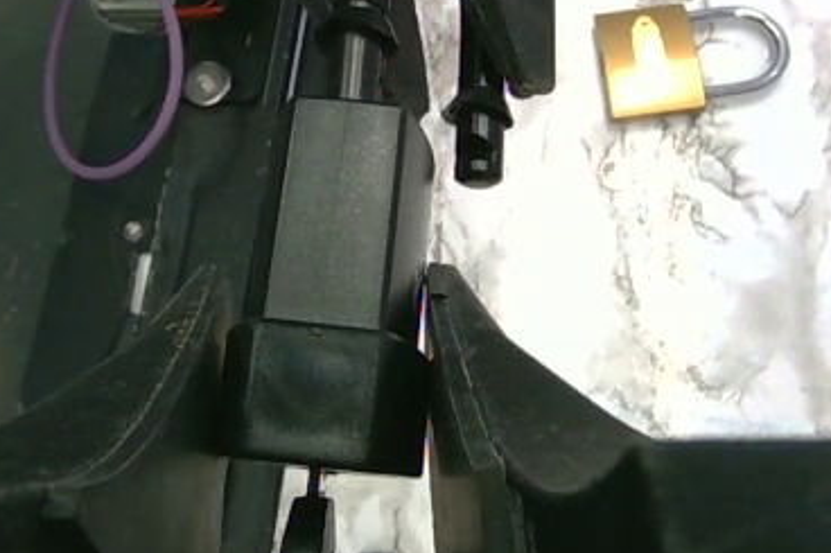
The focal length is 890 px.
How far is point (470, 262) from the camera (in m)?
0.48
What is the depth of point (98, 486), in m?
0.07
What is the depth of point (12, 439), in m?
0.08
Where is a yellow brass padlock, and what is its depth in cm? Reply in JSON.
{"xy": [644, 44], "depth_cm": 49.4}
